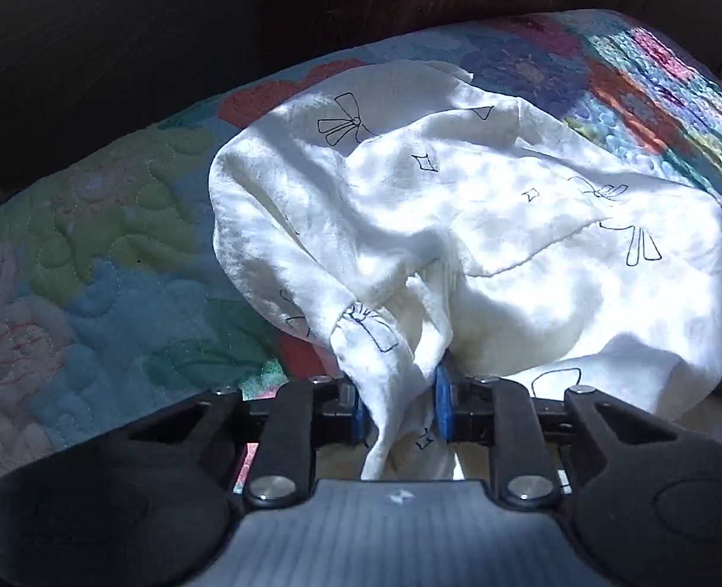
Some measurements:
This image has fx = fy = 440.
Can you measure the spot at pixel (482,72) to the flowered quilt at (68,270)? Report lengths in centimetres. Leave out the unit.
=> 35
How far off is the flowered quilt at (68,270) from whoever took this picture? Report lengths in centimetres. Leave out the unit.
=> 18
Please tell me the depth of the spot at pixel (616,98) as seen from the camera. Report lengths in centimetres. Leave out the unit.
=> 40
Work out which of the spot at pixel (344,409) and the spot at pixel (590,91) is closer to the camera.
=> spot at pixel (344,409)
